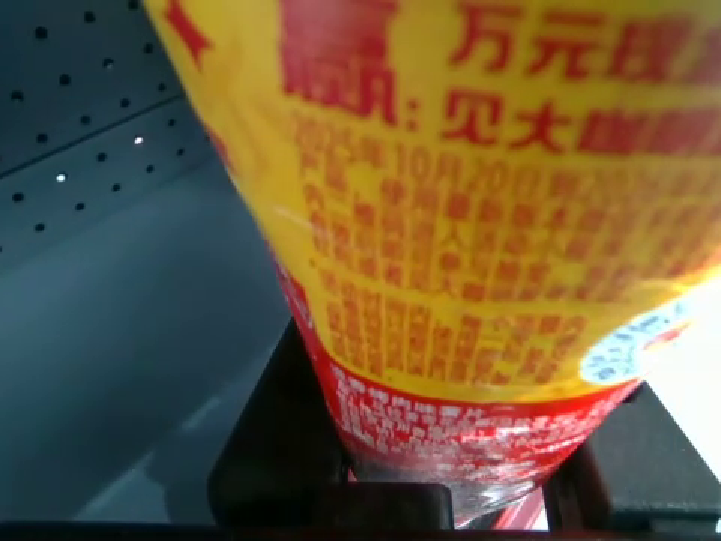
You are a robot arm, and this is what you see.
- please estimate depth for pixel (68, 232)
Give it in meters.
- 0.317 m
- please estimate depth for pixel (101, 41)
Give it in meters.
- 0.276 m
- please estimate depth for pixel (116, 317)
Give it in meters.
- 0.281 m
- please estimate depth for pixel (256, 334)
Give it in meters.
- 0.277 m
